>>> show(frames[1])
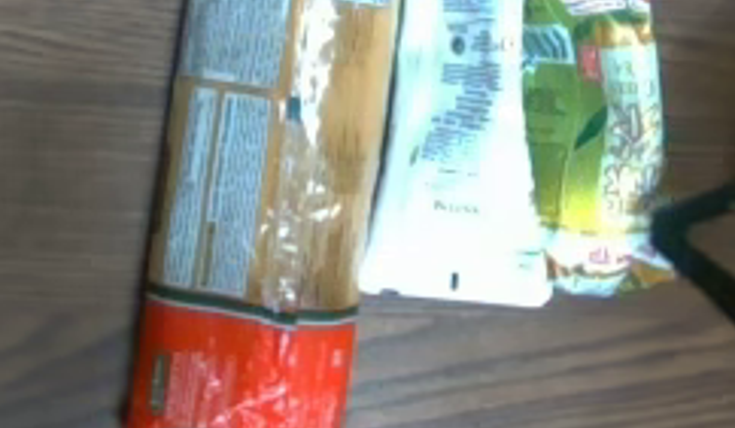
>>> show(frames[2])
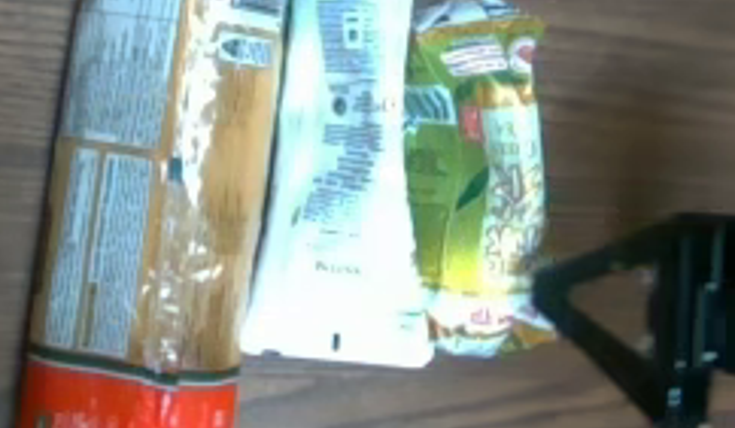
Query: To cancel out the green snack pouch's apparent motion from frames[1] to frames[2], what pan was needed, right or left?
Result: left
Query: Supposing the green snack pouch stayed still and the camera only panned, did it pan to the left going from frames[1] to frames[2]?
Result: no
